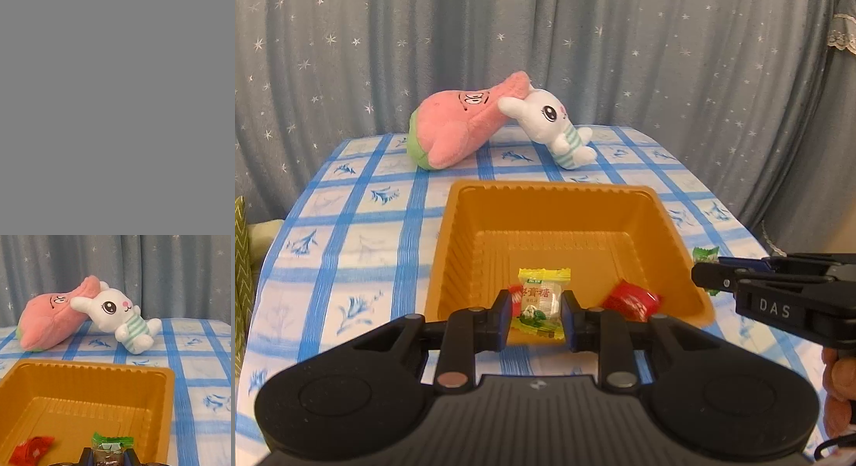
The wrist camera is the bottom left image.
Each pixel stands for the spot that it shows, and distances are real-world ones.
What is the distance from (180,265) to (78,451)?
56.4 cm

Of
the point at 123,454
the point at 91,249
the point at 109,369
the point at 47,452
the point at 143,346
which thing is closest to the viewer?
the point at 123,454

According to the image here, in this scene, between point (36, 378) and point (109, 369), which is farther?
point (36, 378)

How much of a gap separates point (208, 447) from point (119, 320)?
30.4cm

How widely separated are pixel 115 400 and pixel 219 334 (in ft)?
1.30

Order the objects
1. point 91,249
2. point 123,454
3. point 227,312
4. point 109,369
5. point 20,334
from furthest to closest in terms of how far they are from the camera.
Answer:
1. point 227,312
2. point 91,249
3. point 20,334
4. point 109,369
5. point 123,454

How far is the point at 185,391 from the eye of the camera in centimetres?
40.7

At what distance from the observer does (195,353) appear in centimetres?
52.4

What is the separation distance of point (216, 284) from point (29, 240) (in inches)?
24.10

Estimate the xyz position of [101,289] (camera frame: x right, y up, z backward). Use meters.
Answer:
(-0.032, 0.139, -0.531)

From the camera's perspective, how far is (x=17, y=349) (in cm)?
60.6

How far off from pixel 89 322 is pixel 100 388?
388mm

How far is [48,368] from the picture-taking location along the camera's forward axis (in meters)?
0.39

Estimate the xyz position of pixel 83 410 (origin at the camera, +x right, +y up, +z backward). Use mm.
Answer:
(-52, -97, -378)

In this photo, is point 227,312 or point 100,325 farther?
point 227,312

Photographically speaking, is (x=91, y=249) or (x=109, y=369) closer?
(x=109, y=369)

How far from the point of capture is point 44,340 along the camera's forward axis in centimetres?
51.4

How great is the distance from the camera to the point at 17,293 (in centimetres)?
77.7

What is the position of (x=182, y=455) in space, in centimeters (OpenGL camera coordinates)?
(9.4, -13.8, -29.1)

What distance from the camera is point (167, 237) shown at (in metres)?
0.62

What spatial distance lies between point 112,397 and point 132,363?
0.14 meters

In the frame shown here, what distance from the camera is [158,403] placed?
1.083 feet

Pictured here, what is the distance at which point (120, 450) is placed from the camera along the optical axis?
124mm
